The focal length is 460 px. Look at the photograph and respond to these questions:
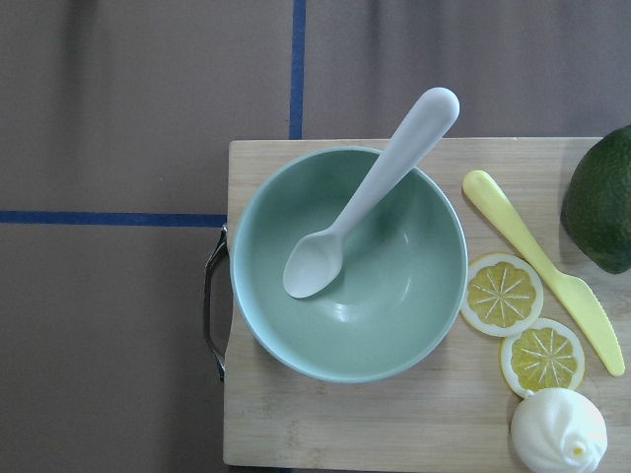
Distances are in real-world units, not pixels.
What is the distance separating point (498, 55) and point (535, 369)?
0.774 ft

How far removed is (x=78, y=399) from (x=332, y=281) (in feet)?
0.73

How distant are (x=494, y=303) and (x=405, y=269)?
0.258ft

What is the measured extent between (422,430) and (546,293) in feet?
0.44

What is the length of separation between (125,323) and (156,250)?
62 mm

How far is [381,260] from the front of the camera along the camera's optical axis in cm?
31.1

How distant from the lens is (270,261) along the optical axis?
30.0 cm

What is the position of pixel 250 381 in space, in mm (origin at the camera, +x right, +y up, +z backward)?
(-48, -107, -331)

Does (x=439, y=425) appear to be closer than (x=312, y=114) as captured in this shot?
Yes

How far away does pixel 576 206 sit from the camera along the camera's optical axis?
304mm

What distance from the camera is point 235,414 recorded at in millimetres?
331

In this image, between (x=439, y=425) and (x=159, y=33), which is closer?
(x=439, y=425)

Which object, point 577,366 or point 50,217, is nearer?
point 577,366

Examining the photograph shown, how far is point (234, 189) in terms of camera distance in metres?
0.34

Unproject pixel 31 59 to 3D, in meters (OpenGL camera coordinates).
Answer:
(-0.236, 0.145, -0.375)

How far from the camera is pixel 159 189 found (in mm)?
362

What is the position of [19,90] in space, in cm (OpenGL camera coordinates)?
(-24.5, 11.9, -37.4)

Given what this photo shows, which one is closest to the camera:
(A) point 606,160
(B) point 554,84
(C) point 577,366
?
(A) point 606,160

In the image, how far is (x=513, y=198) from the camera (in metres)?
0.33

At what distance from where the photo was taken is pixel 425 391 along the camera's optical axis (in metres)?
0.33

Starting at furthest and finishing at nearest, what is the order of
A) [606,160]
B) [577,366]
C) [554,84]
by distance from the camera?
[554,84] → [577,366] → [606,160]

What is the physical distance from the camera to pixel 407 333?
0.903 ft

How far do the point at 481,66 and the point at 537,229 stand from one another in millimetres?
132
